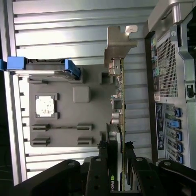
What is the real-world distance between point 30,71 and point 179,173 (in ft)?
0.83

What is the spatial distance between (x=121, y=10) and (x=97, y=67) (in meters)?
0.16

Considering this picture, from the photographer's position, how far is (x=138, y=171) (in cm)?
9.0

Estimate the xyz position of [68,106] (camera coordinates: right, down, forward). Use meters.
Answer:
(-0.074, 0.022, 0.415)

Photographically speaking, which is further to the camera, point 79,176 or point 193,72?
point 193,72

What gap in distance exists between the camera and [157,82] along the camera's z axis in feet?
1.19

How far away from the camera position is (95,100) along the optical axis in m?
0.41

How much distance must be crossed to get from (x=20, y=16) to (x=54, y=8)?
90mm

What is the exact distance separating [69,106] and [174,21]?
0.29m

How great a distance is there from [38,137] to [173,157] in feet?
1.09

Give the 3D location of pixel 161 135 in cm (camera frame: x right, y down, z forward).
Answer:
(15.8, 9.4, 39.3)

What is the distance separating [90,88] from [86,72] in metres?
0.04

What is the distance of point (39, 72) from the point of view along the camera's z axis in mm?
271

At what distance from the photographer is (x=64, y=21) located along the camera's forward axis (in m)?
0.41

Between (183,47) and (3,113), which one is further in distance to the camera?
(3,113)

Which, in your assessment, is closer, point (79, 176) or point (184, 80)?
point (79, 176)

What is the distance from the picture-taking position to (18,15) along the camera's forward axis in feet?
1.39

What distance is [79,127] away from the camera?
391 millimetres

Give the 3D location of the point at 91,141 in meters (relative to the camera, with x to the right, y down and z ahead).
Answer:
(-0.016, 0.104, 0.388)

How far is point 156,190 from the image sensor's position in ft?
0.23

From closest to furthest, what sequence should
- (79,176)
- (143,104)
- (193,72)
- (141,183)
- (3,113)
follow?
(141,183), (79,176), (193,72), (143,104), (3,113)

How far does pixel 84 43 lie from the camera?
41.4cm

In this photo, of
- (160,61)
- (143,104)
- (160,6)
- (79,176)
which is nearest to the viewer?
(79,176)
